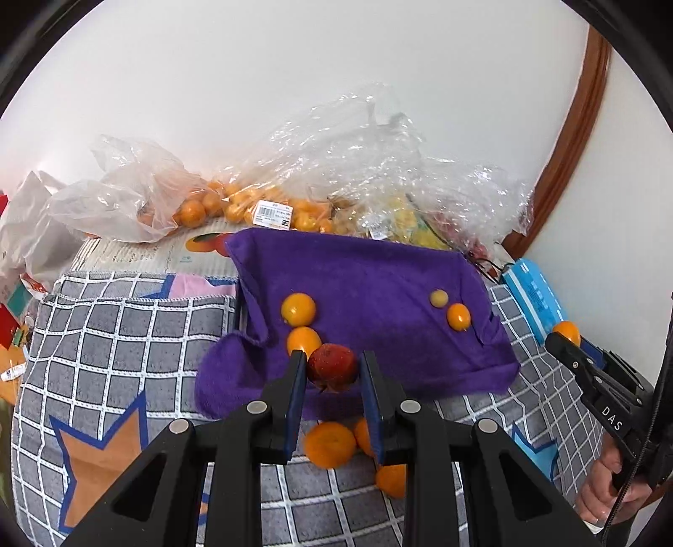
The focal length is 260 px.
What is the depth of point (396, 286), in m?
0.341
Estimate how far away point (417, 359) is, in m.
0.271
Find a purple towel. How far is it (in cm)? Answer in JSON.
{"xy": [379, 278], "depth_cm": 34.4}
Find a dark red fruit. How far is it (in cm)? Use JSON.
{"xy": [332, 366], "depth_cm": 11.0}
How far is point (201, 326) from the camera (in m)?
0.232
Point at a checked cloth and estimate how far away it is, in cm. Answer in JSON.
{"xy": [126, 337], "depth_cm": 20.2}
